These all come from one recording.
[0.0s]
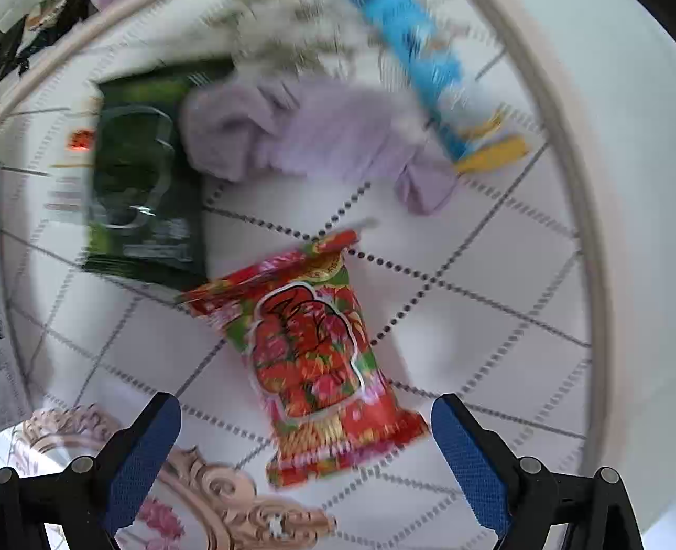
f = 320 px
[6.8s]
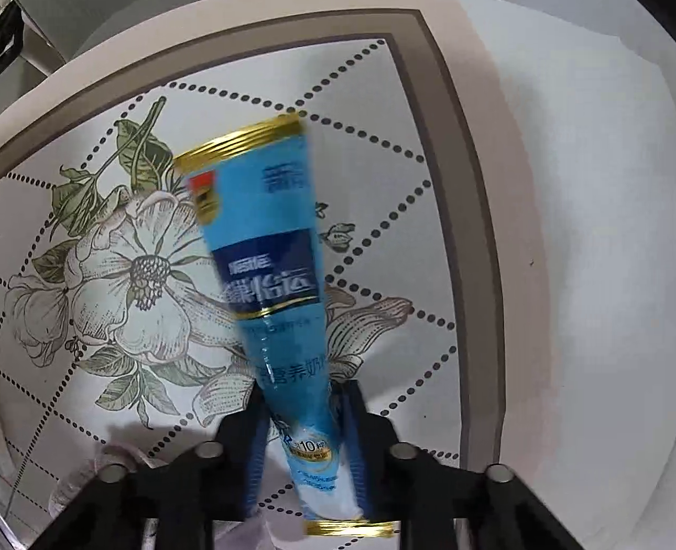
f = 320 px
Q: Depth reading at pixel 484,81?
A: About 11.5 cm.
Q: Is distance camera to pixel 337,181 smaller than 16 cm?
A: Yes.
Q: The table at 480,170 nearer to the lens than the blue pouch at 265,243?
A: No.
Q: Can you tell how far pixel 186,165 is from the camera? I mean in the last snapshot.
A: About 7.9 cm.
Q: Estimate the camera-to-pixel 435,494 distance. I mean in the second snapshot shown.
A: About 5.9 cm.
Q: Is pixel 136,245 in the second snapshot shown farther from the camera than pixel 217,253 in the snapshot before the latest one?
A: No.
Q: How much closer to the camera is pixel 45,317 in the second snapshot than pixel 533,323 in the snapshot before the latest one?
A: 5.5 cm.
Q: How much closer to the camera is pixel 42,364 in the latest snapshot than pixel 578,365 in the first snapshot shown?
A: 5.2 cm.
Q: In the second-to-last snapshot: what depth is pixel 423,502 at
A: About 16.0 cm.
